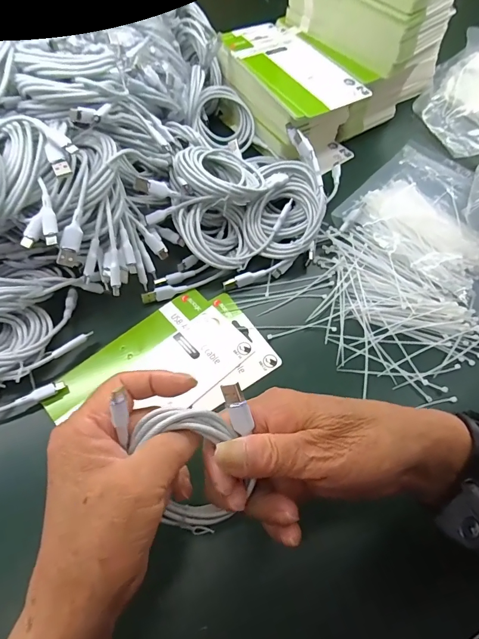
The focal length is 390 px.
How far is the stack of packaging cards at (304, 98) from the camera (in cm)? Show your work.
Edge pixels: (220, 36), (337, 133)
Actual size ≈ 20.6 cm
Size in pixels = √((337 - 220)² + (133 - 36)²) = 152 px
Distance = focal length · actual size / size in pixels = 390 · 20.6 / 152 = 52.9 cm
